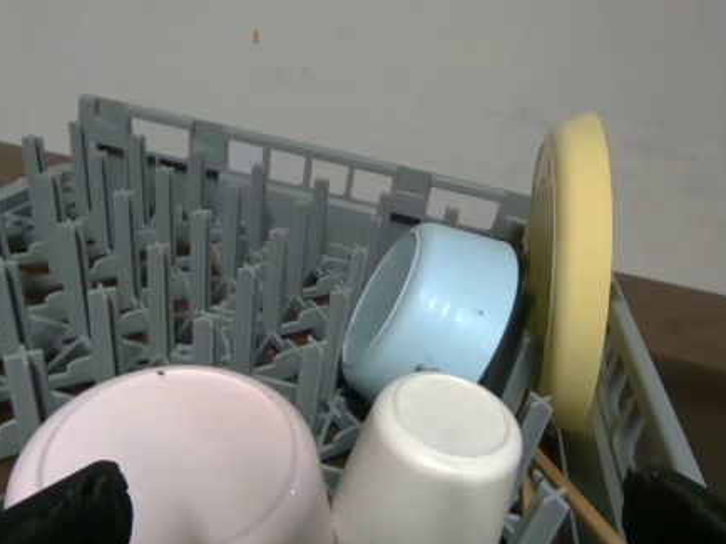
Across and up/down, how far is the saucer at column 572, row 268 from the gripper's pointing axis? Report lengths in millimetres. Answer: Right by 89 mm, down by 20 mm.
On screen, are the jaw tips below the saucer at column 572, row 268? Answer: Yes.
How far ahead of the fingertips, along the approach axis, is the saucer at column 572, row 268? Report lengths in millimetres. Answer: ~153 mm.
